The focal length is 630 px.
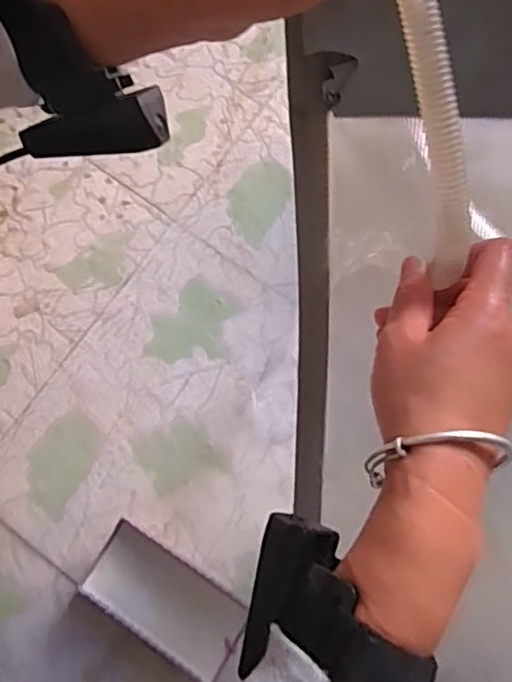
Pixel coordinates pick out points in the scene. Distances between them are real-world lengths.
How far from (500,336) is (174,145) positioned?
43.7 cm

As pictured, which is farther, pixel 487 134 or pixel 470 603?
pixel 470 603

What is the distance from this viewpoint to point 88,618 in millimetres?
583

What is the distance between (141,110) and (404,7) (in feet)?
0.448

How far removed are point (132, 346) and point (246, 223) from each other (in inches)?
6.20

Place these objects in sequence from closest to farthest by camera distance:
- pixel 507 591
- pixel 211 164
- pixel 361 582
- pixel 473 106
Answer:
pixel 361 582, pixel 473 106, pixel 507 591, pixel 211 164

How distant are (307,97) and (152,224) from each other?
31.2 cm

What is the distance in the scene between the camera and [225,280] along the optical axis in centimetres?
60.3

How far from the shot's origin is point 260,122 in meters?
0.614

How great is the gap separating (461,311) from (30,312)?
0.447 meters

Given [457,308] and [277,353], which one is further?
[277,353]

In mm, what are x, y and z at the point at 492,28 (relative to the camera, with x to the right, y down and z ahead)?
(115, -152, 276)

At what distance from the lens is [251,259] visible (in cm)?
60.0

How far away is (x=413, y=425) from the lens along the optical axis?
27.3 cm

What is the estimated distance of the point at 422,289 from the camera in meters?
0.314

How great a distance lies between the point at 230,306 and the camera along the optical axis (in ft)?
1.974

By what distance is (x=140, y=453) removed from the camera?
595 millimetres

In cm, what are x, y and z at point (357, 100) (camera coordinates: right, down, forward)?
(5.5, -13.0, 31.7)

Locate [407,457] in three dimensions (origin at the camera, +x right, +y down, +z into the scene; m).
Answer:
(0.064, 0.046, 0.273)

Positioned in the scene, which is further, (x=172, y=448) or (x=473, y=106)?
(x=172, y=448)

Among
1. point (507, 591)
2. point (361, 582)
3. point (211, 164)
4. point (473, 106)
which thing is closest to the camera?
point (361, 582)

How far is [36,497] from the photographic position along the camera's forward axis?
23.77 inches

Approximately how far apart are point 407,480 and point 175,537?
359 millimetres
